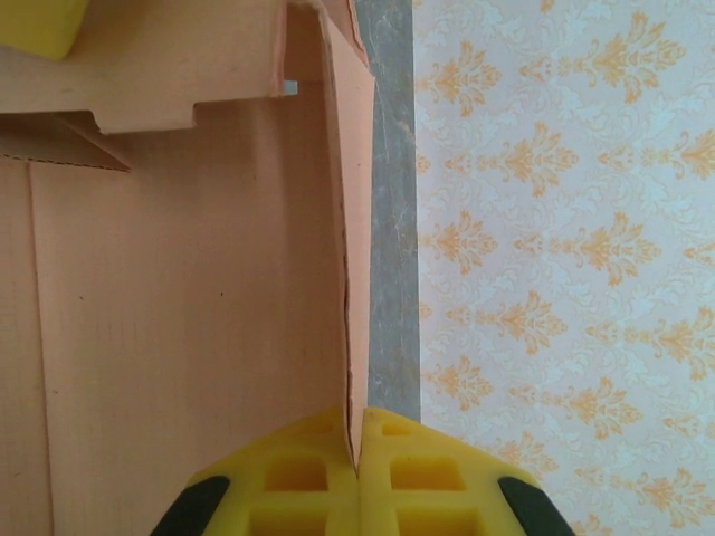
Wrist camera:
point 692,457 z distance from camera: 360 mm.
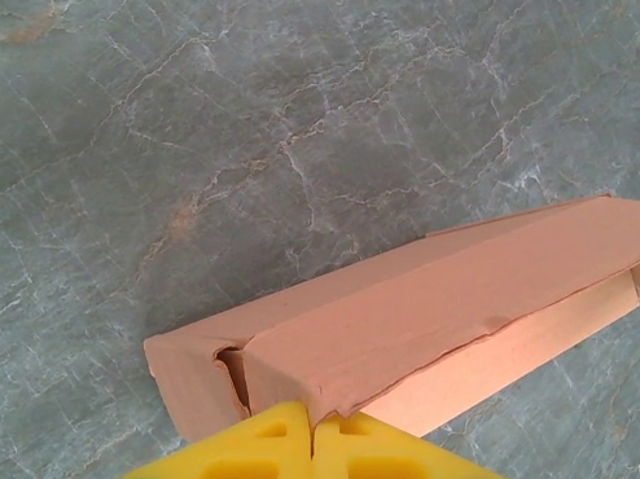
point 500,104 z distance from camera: 309 mm.
